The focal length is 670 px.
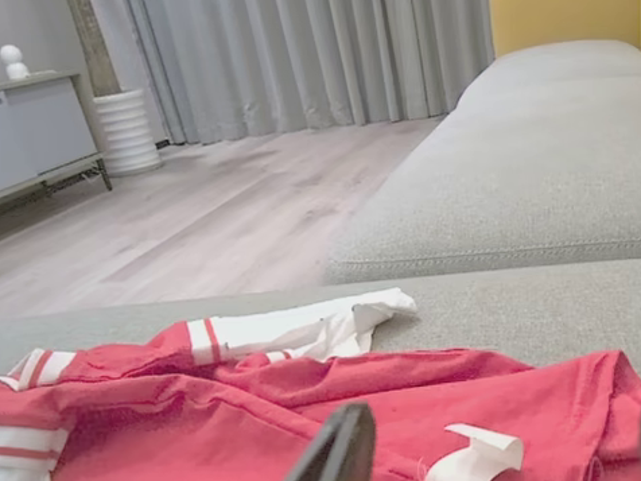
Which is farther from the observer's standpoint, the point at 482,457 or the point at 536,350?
the point at 536,350

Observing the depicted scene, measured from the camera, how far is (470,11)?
3.573 m

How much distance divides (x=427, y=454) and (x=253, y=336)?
135 mm

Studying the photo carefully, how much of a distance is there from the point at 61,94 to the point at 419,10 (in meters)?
1.732

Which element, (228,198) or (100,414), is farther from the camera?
(228,198)

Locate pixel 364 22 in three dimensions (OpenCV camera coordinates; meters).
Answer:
(0.252, -1.129, 3.790)

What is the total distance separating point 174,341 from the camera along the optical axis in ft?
1.145

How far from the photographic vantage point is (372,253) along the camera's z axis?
27.42 inches

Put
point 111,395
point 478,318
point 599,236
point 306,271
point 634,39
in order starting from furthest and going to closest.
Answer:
1. point 634,39
2. point 306,271
3. point 599,236
4. point 478,318
5. point 111,395

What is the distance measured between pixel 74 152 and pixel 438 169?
2544 millimetres

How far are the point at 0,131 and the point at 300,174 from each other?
1.041m

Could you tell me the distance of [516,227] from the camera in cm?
65.4

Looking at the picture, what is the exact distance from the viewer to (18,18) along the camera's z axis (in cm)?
344.7

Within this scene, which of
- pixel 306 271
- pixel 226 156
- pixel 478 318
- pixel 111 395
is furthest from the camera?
pixel 226 156

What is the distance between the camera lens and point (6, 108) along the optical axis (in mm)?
2829

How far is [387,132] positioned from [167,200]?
116.7 centimetres

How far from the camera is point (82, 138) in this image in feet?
10.519

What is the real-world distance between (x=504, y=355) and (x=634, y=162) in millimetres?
518

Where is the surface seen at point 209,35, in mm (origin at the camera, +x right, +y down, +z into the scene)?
(-555, -1078, 4103)

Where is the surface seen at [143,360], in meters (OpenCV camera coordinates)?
(-0.082, 0.058, 0.341)

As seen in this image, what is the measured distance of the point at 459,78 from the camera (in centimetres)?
369.9

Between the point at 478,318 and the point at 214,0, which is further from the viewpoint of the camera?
the point at 214,0

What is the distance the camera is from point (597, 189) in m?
0.670
